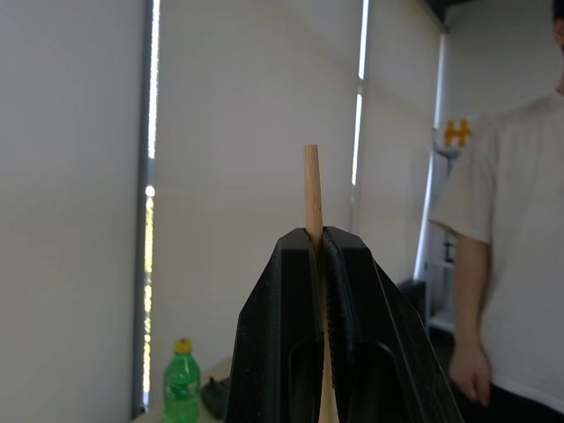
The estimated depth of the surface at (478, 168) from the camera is 83.1 cm.
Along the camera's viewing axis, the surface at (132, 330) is 88.2 cm out.
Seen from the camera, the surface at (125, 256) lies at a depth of 84.4 cm.
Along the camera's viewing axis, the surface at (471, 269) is 82.7 cm out.
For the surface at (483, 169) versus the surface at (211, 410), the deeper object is the surface at (483, 169).
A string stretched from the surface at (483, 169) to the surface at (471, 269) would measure 24.0 cm.
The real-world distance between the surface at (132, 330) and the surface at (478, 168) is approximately 94.2 cm.
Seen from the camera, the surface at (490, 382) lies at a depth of 78.6 cm.
